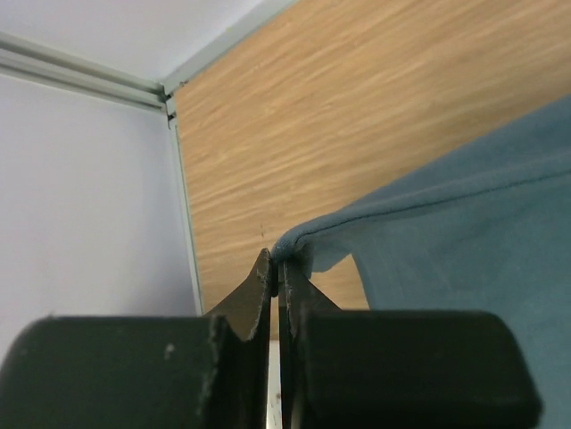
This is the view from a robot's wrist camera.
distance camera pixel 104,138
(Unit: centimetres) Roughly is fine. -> approx. 43 centimetres
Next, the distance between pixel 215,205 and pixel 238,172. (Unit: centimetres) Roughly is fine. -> approx. 5 centimetres
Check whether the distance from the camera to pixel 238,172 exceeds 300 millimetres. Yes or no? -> yes
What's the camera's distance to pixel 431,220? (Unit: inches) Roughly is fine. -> approx. 10 inches
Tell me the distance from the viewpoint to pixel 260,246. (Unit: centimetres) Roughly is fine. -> approx. 35 centimetres
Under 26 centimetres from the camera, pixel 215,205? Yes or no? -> no
